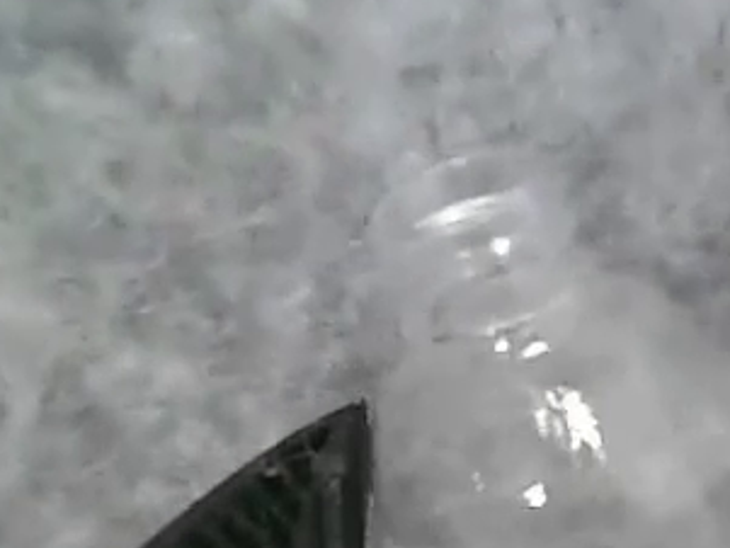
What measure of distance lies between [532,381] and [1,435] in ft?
0.211

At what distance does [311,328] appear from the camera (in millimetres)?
139

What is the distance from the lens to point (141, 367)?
137 millimetres

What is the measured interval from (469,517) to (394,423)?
0.053 ft

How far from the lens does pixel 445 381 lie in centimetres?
13.5

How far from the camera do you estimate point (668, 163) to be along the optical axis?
0.457ft

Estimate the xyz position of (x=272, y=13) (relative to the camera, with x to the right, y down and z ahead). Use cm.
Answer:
(-1.0, -3.0, 12.7)

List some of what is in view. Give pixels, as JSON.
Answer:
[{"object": "clear open-necked bottle", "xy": [508, 323]}]

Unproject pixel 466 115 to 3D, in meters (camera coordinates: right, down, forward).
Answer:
(0.012, -0.020, 0.134)

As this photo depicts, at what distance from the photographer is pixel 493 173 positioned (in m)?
0.136

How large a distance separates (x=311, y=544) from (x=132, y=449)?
34 millimetres

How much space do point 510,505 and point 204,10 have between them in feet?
0.231

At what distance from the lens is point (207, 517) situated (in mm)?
112

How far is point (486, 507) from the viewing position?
138 mm

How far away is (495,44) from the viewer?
131 millimetres
